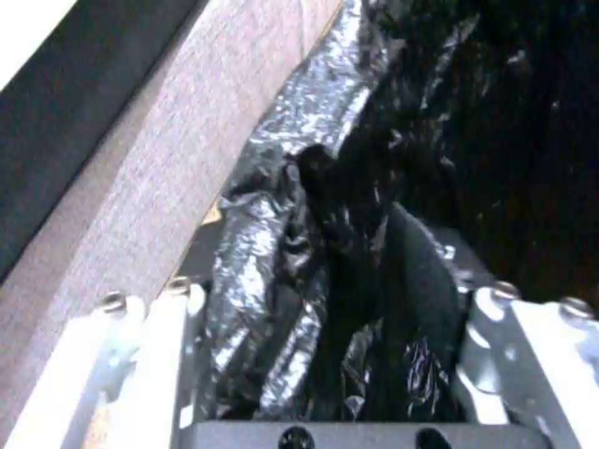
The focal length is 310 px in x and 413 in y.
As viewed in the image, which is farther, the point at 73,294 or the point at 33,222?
the point at 73,294

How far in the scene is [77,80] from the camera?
0.785 feet

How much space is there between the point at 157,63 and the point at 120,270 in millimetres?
168

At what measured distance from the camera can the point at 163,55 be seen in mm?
293

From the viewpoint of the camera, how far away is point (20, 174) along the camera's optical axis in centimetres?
22.7

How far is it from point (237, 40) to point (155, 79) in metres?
0.118

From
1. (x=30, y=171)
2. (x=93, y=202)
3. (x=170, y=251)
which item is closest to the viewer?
(x=30, y=171)

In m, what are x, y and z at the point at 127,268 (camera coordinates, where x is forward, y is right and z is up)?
(0.331, -0.190, -0.037)

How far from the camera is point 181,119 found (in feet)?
1.081

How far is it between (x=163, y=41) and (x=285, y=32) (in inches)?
7.85

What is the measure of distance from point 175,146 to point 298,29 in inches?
9.53

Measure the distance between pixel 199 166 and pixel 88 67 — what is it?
0.485 feet

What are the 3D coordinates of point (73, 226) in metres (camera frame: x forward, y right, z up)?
(0.266, -0.201, -0.002)

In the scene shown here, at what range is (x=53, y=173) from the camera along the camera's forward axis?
244 millimetres

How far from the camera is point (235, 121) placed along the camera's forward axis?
406mm

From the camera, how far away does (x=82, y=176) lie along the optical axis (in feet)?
0.862

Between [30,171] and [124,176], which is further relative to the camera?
[124,176]

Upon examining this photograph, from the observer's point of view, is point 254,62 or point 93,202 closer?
point 93,202

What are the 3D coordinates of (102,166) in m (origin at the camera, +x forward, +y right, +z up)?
(0.273, -0.181, 0.039)

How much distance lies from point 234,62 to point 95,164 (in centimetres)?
18.5

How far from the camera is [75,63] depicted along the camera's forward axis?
0.235 meters

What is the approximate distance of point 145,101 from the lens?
29.0 centimetres

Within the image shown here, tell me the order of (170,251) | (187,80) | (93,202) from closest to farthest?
(93,202) < (187,80) < (170,251)
